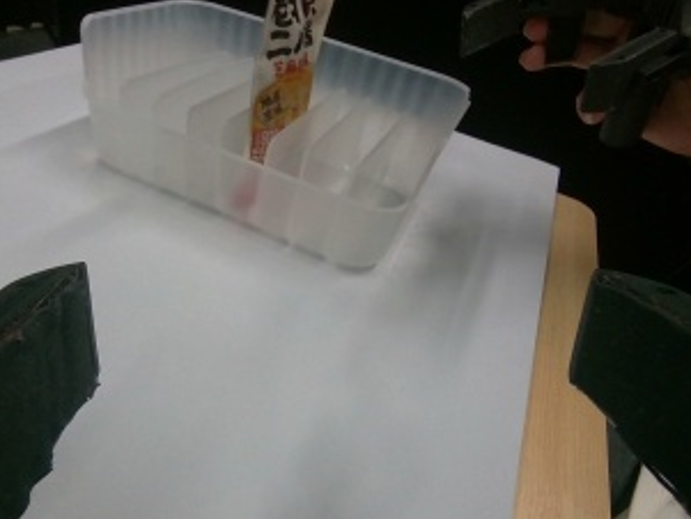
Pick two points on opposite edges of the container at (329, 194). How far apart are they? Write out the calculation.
Physical size ≈ 24.9 cm
Opposite edges: (86, 72), (423, 180)
Size in the image = √((423 - 86)² + (180 - 72)²) = 354 px
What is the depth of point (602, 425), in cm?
26.0
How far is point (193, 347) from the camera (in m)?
0.241
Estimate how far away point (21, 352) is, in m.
0.066
